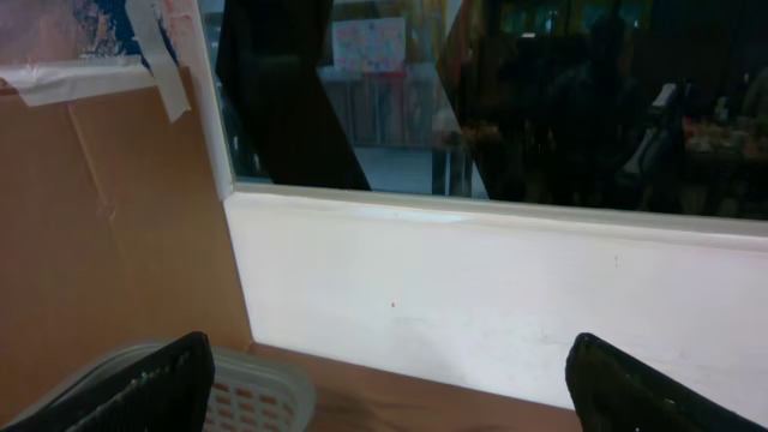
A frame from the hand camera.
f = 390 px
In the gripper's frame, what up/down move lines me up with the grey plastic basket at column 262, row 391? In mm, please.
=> 322 mm down
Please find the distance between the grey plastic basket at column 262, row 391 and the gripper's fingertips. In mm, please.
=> Roughly 436 mm
